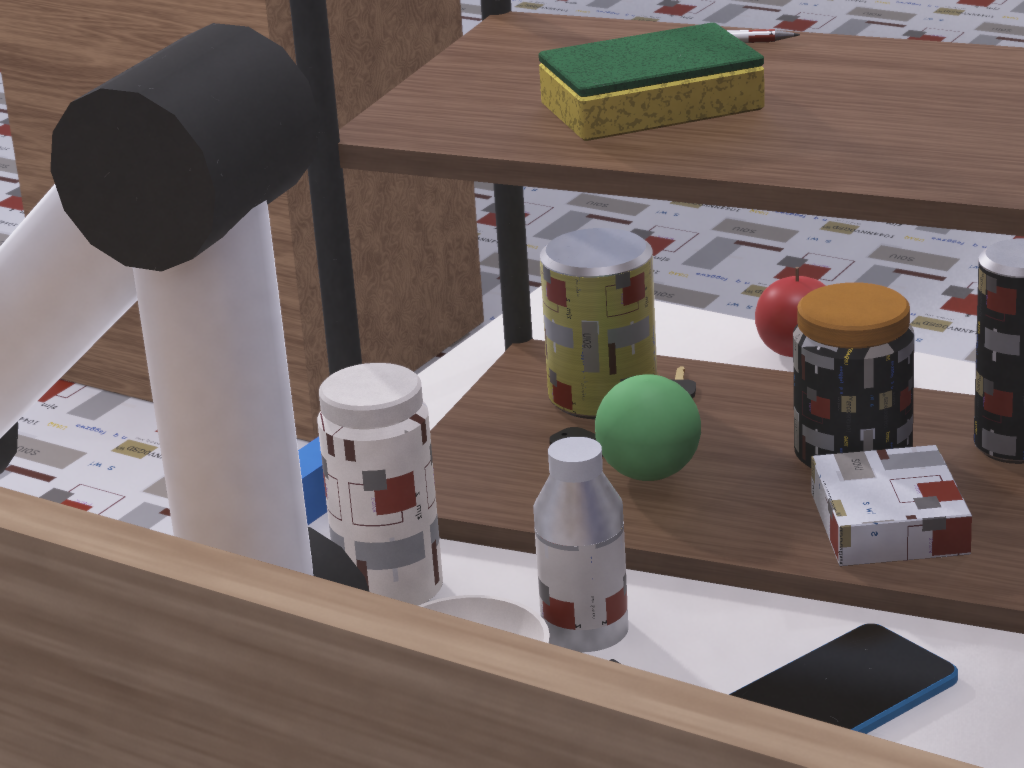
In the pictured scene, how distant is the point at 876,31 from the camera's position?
492.4 centimetres

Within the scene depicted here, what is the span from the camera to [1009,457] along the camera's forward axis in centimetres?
148.6

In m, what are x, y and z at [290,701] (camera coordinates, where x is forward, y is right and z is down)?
(0.701, -0.065, 0.093)

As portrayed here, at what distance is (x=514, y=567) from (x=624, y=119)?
28.2 cm

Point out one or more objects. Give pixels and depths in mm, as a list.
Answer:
- ball [648,427]: 1461 mm
- jar [381,478]: 1357 mm

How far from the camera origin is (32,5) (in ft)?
11.035

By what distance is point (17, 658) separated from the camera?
0.765 meters

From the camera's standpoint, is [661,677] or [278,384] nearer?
[661,677]

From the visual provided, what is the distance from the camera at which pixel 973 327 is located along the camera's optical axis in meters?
3.633

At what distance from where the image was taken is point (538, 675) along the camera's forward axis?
648 mm

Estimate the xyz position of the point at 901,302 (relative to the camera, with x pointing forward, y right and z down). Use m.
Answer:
(1.464, 0.239, -0.050)

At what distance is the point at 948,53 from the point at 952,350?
2.147 m

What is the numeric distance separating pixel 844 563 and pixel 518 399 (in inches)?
12.10

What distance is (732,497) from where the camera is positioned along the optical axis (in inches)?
58.09

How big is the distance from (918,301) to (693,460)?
2.275 metres

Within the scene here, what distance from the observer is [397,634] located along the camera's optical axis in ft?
2.201

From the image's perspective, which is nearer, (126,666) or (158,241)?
(126,666)

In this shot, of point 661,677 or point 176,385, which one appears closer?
point 661,677
